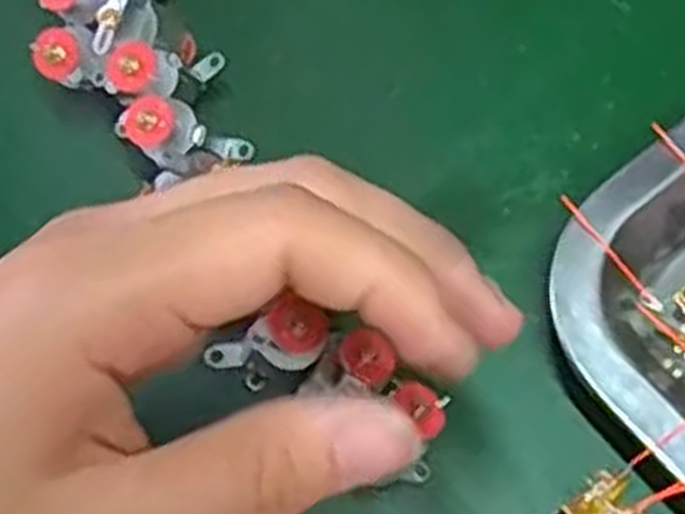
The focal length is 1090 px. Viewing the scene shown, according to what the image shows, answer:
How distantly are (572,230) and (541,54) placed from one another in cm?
7.1

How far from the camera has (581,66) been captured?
315mm

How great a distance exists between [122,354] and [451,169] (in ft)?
0.485

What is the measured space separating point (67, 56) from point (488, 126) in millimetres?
116

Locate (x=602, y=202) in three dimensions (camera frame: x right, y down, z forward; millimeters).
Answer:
(67, -14, 274)

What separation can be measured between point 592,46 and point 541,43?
0.015m

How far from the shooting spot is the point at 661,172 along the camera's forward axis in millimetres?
275

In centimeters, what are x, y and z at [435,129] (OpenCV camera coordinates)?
(2.7, -3.7, 31.0)

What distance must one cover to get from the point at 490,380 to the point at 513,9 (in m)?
0.119

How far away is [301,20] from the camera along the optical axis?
1.070 feet

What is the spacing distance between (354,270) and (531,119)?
5.64 inches

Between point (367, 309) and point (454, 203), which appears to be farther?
point (454, 203)

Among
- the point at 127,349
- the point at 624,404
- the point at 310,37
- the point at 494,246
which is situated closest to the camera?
the point at 127,349

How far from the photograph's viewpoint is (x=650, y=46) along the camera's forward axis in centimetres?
31.6

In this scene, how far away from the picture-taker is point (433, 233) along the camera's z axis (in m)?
0.203

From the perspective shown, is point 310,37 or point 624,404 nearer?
point 624,404

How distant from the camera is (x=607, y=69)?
1.029ft

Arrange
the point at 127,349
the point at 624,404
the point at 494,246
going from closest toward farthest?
the point at 127,349
the point at 624,404
the point at 494,246

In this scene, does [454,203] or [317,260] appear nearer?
[317,260]

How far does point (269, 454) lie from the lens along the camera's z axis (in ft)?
0.605

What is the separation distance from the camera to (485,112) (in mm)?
311

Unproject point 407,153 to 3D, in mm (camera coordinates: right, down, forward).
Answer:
(18, -29, 308)

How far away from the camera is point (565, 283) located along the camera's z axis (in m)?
0.267
